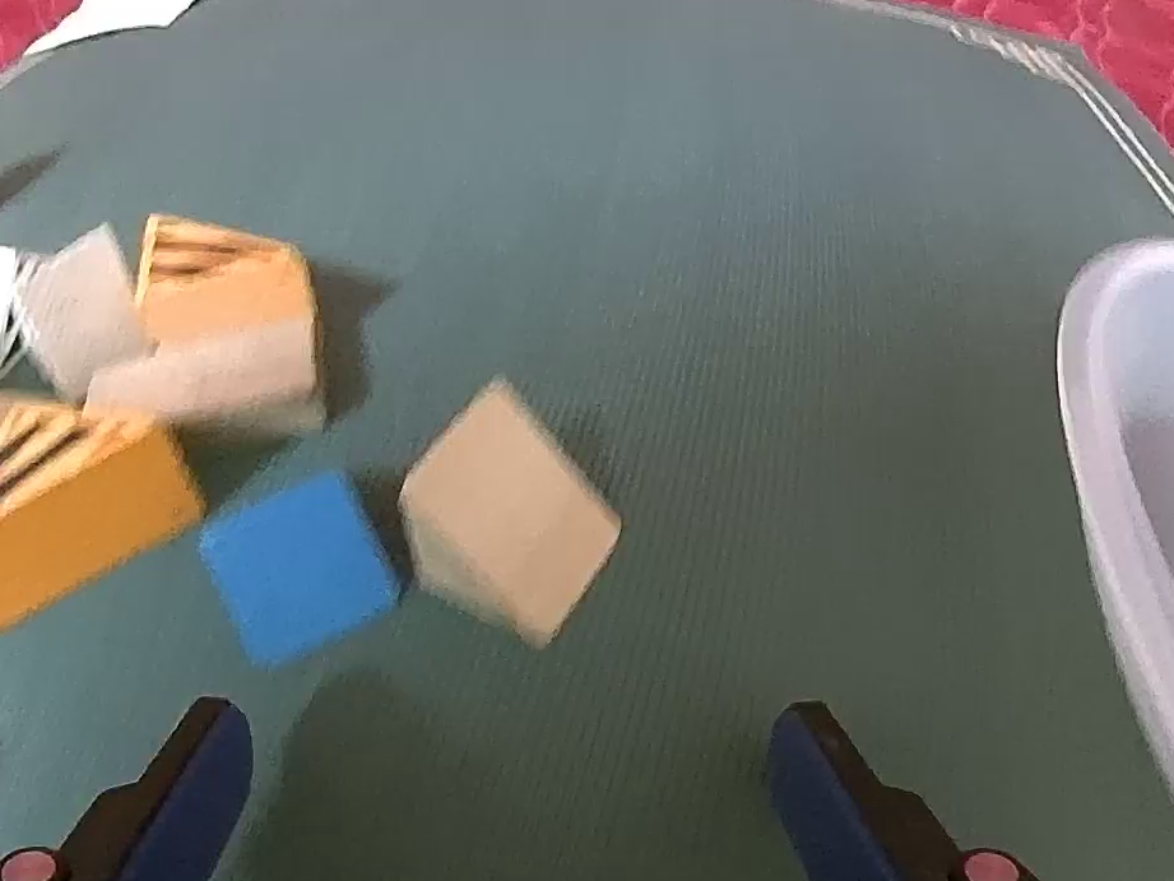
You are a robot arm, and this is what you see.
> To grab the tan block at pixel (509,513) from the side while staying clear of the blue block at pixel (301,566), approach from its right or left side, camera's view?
right
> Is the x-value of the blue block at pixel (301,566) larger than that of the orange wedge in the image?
yes
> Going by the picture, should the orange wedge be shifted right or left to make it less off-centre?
right
